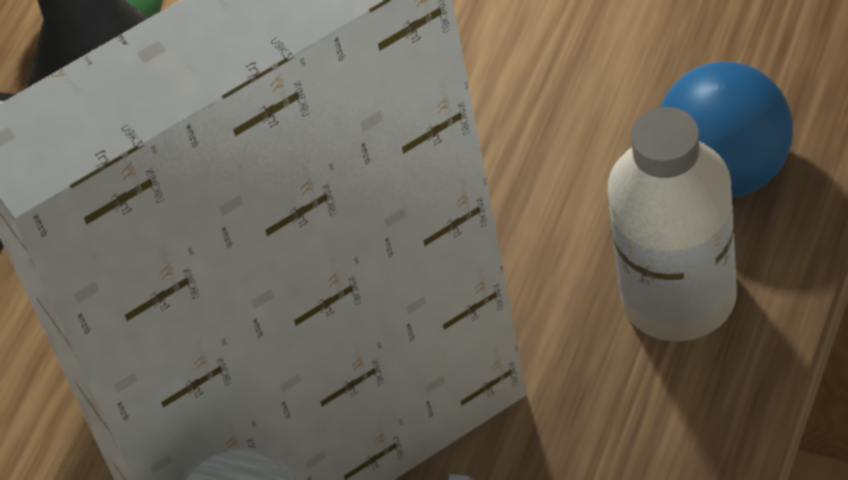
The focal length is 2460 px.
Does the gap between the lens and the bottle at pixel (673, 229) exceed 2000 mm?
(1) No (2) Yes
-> (1)
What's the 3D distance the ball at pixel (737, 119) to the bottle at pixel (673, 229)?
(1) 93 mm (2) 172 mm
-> (1)
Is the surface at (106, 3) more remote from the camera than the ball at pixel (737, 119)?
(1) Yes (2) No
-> (2)
